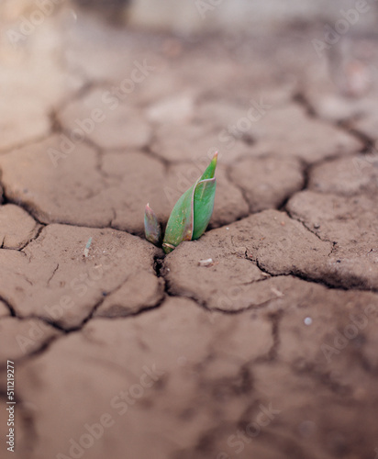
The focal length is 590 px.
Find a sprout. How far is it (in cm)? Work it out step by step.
Location: (185, 213)
Edges: (157, 245), (216, 153)
Apparent span = √((216 - 157)² + (245 - 153)²) = 109 px
Actual span ≈ 6.3 cm
Distance = focal length · actual span / apparent span = 590 · 6.3 / 109 = 34.1 cm
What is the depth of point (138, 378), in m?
0.281
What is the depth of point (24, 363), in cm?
28.6
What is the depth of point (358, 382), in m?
0.281
